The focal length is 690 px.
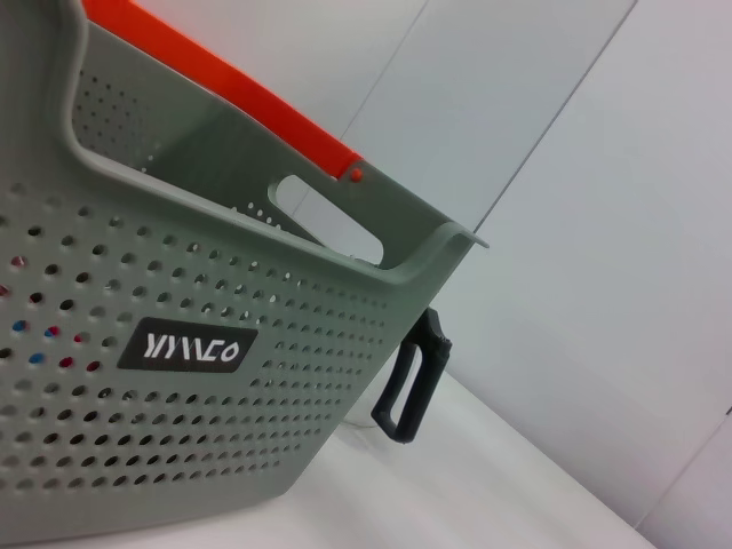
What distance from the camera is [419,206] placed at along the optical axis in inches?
16.97

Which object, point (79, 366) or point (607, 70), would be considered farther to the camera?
point (607, 70)

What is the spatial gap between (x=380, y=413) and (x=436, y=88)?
340 mm

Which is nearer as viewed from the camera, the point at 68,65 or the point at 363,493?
the point at 68,65

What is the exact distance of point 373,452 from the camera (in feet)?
1.845

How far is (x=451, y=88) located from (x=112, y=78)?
386mm

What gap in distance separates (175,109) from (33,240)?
1.017 feet

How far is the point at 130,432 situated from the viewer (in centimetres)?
26.4

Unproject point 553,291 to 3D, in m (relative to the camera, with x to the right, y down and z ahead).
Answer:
(0.258, 0.016, 0.926)

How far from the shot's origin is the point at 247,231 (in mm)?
237

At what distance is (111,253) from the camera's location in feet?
0.698

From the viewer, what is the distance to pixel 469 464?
2.220 ft

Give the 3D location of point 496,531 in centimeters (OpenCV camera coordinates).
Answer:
(11.2, 20.4, 56.9)

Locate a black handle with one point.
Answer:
[414, 379]

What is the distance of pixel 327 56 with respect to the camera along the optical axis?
578mm

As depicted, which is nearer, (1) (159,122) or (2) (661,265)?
(1) (159,122)

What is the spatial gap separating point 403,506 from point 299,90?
13.28 inches

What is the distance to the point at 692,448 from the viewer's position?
0.834 meters
